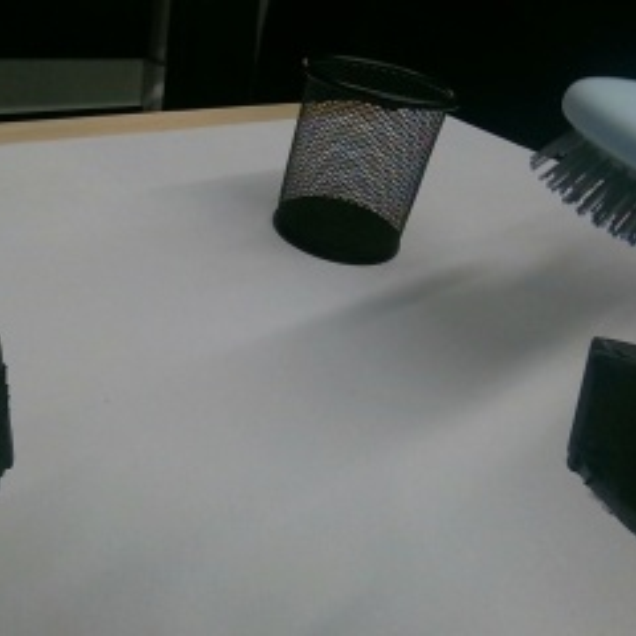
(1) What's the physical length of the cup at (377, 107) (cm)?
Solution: 12.1 cm or so.
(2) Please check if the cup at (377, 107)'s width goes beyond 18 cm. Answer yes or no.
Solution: no
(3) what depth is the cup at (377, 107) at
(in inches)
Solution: 11.5 in, roughly.
